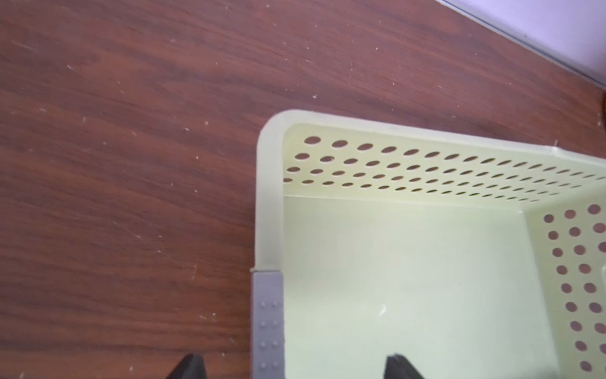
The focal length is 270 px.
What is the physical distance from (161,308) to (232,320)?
0.04m

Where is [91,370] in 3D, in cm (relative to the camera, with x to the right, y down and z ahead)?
(-11.5, 9.2, 14.0)

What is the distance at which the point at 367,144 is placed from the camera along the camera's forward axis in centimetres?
15.1

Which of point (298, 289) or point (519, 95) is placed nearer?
point (298, 289)

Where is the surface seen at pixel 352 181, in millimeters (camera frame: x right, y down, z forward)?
(35, -4, 192)

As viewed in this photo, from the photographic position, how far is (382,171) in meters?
0.18

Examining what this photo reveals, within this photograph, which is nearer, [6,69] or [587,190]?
[6,69]

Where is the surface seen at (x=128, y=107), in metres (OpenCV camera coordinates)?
(-0.121, -0.052, 0.188)

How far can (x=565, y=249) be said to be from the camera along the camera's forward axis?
0.25 metres

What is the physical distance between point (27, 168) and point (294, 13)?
237 millimetres

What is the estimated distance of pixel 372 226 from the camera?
21.6 cm

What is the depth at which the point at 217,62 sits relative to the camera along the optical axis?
0.728ft

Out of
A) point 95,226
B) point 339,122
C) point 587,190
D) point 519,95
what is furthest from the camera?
point 519,95

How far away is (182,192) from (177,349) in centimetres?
9.1

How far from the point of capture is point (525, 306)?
9.74 inches

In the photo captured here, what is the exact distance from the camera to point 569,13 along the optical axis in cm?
36.9

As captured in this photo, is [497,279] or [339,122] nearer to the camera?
[339,122]

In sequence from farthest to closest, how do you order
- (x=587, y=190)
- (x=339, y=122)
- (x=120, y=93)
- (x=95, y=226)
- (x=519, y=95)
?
(x=519, y=95) > (x=587, y=190) > (x=120, y=93) > (x=95, y=226) > (x=339, y=122)

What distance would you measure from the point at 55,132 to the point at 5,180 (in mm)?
36

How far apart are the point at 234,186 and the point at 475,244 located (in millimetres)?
217

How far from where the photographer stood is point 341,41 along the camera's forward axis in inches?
10.82

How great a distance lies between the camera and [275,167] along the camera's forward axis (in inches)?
4.52

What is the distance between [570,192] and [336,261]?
212mm
